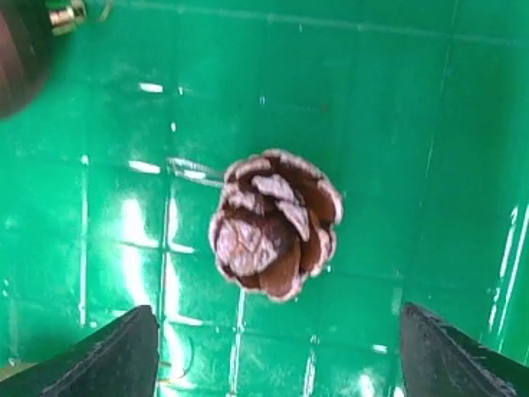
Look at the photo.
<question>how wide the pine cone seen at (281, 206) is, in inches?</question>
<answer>Close to 1.3 inches.</answer>
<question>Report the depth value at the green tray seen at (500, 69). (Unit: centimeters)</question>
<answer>It's about 16.3 centimeters away.</answer>
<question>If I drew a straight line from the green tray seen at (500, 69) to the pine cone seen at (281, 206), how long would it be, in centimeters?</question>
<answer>Approximately 7.6 centimeters.</answer>
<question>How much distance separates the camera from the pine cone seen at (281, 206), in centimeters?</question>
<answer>About 15.4 centimeters.</answer>
